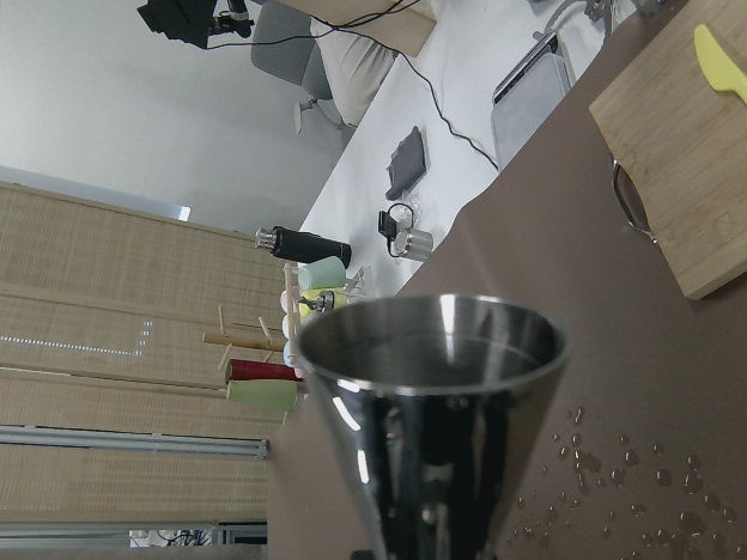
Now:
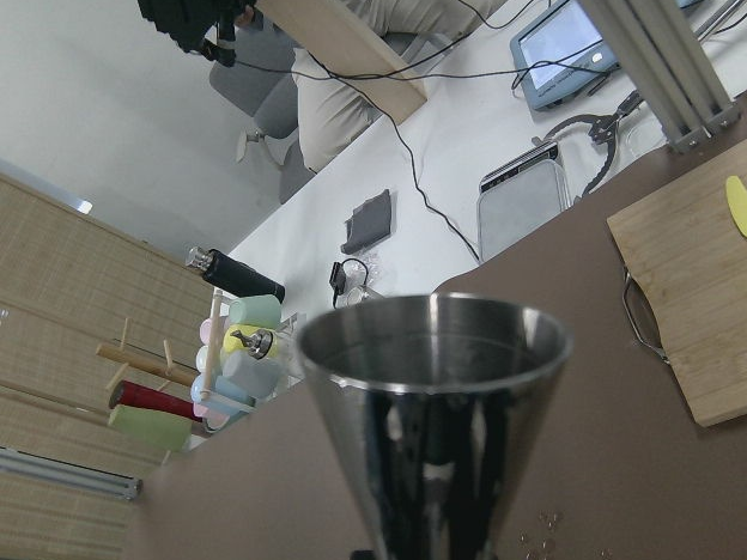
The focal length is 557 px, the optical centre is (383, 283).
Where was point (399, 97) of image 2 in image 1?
[406, 29]
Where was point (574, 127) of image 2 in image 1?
[571, 9]
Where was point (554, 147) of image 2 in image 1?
[554, 38]
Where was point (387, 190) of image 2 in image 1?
[415, 127]
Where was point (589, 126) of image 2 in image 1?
[584, 4]
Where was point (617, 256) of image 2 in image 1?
[603, 144]
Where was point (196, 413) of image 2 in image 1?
[297, 375]
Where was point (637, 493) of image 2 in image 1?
[647, 377]
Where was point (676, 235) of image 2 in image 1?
[653, 106]
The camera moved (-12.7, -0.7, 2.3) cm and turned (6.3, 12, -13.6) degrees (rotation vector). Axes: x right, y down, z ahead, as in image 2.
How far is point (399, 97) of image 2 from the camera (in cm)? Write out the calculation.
Match in image 1: (406, 29)
Lens distortion: small
With the camera's turn undone = (406, 29) rotated by (-6.3, -12, 13.6) degrees = (341, 97)
Disparity in x = 341 - 399 = -58 px
Pixels from centre = 341 - 383 = -42 px
Depth = (focal length * move right - pixels from centre * move ahead) / disparity = (557 * (-12.7) - (-42) * 2.3) / (-58) = (-7073.9 - (-96.6)) / (-58) = -6977.3 / (-58) = 120.3 cm
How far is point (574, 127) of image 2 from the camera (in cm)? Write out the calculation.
Match in image 1: (571, 9)
Lens distortion: small
With the camera's turn undone = (571, 9) rotated by (-6.3, -12, 13.6) degrees = (490, 127)
Disparity in x = 490 - 574 = -84 px
Pixels from centre = 490 - 383 = 107 px
Depth = (focal length * move right - pixels from centre * move ahead) / disparity = (557 * (-12.7) - 107 * 2.3) / (-84) = (-7073.9 - 246.1) / (-84) = -7320 / (-84) = 87.1 cm
